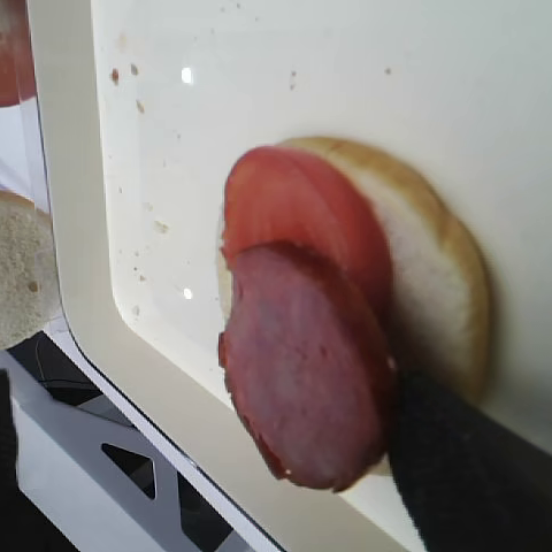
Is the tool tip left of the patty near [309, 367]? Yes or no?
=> yes
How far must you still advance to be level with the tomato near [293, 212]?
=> 3.2 centimetres
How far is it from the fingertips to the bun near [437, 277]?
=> 5.9 centimetres
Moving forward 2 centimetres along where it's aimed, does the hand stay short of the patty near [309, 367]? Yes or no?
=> no
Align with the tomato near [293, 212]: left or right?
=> right
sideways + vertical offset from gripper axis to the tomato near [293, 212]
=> right by 2.2 centimetres; up by 3.5 centimetres
